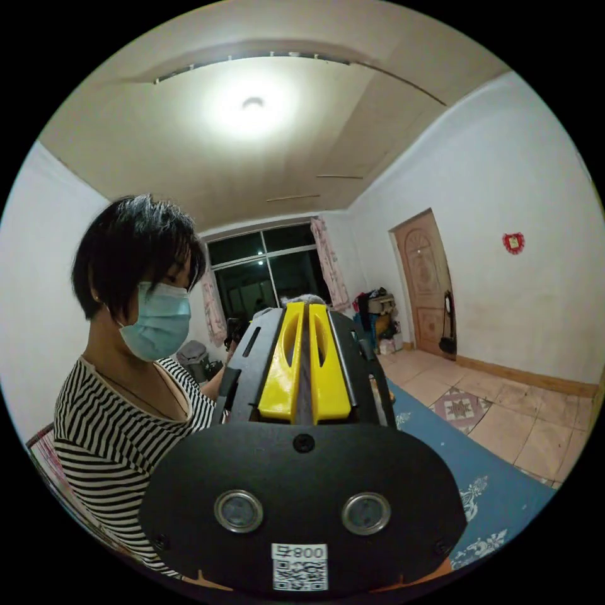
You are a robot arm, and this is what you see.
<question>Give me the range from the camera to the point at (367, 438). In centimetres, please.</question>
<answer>4.5 cm</answer>
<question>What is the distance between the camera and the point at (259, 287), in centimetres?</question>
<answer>479.0 cm</answer>
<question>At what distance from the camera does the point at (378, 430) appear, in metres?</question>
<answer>0.047 m</answer>
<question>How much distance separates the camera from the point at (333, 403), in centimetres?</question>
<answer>6.2 cm</answer>
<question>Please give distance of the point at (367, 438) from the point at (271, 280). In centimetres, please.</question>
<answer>492.9 cm</answer>
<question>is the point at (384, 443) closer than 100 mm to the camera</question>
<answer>yes</answer>
